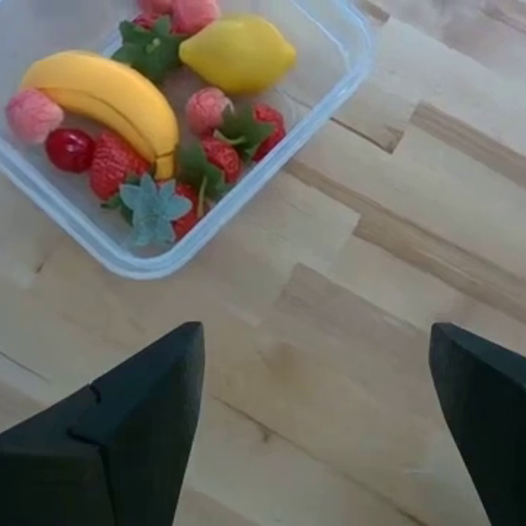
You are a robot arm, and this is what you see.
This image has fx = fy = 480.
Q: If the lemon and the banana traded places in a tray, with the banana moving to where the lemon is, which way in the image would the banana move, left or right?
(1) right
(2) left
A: 1
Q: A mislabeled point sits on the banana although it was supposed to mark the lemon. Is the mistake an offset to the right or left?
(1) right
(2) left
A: 2
